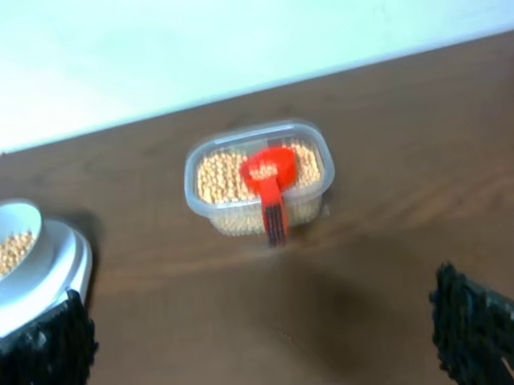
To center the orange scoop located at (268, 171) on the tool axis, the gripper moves 18 mm to the right and 67 mm down.
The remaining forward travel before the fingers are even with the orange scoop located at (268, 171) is 282 mm.
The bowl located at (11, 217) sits 398 mm from the camera.
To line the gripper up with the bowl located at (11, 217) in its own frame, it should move 277 mm to the left and 123 mm down.
